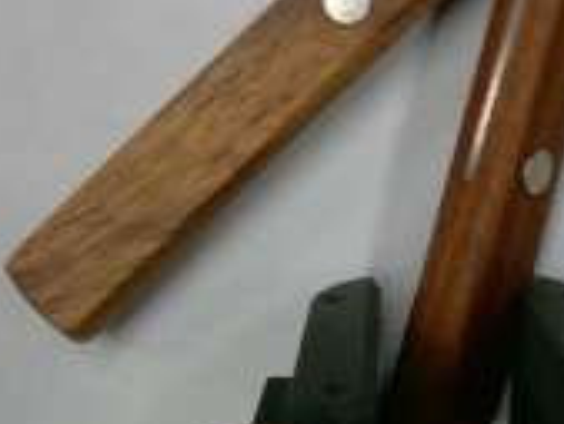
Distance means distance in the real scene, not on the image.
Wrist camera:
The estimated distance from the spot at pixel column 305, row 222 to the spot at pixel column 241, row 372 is 1 inch.
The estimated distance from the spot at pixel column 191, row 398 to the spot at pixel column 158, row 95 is 2 inches.
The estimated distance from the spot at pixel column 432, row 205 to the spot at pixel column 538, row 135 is 1 inch.
